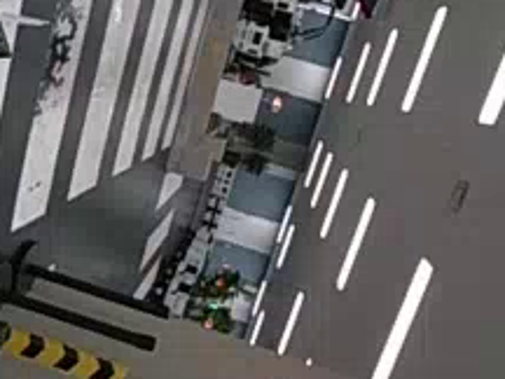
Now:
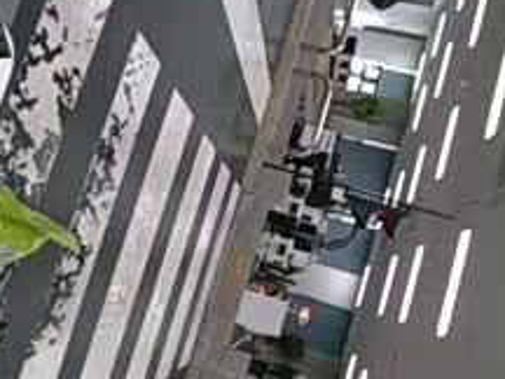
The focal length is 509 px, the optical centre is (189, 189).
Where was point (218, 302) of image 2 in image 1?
[197, 87]
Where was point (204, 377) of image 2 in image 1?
[185, 158]
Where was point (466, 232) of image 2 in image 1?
[441, 10]
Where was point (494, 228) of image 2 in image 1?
[470, 1]
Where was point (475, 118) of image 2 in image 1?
out of view
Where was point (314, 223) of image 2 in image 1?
[290, 10]
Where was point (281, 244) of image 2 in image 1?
[257, 32]
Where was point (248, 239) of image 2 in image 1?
[224, 27]
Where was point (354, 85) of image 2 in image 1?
out of view
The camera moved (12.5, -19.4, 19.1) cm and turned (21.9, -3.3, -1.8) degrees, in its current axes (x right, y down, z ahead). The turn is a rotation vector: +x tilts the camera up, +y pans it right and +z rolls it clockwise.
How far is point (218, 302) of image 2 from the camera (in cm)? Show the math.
In image 1: (197, 87)
Lens distortion: small
With the camera's turn undone = (197, 87) rotated by (-21.9, 3.3, 1.8) degrees = (227, 285)
Shift in y = 285 - 302 = -17 px
Pixels from centre = 285 - 189 = 96 px
Depth = (focal length × move down - pixels from centre × move ahead) / shift = (509 × (-19.4) - 96 × 19.1) / (-17) = (-9874.6 - 1833.6) / (-17) = -11708.2 / (-17) = 688.7 cm
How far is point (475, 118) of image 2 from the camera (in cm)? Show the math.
In image 1: out of view, so can't triangulate
Estimated depth ≈ 695.0 cm
